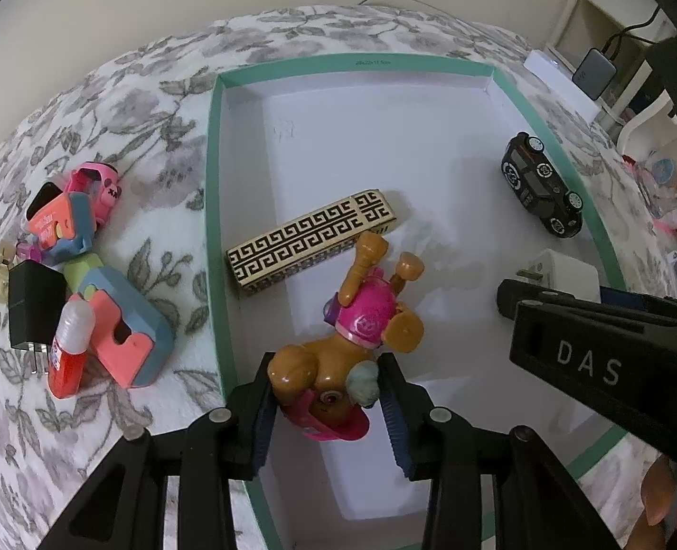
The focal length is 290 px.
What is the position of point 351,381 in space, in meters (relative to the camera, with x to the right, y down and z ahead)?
(0.005, 0.037, 0.096)

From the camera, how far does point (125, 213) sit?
154 mm

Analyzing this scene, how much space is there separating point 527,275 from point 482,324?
4.2 centimetres

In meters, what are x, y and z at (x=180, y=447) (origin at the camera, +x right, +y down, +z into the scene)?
(-0.045, 0.049, 0.064)

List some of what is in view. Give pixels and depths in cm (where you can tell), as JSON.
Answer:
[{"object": "brown toy dog", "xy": [361, 321], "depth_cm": 10.1}, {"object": "pink toy", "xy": [95, 189], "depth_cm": 16.0}, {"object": "teal-rimmed white tray", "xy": [213, 198], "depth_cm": 13.0}, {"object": "red glue bottle", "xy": [69, 350]}, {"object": "black charger", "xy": [35, 302]}, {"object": "gold patterned block", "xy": [313, 241], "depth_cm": 13.1}]

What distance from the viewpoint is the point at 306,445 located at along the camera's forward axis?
116 millimetres

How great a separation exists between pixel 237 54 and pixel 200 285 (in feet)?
0.777

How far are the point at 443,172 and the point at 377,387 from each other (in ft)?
0.450

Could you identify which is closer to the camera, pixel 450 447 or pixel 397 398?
pixel 450 447

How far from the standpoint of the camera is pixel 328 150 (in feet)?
0.554

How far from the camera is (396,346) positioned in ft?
0.328

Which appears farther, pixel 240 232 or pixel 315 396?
pixel 240 232

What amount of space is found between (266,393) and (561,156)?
9.26 inches

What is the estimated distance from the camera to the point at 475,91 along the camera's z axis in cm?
20.6

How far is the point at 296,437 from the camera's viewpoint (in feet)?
0.383

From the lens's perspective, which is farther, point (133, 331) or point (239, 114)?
point (239, 114)

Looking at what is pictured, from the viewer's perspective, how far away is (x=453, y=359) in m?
0.131

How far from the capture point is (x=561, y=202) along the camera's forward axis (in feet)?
0.440
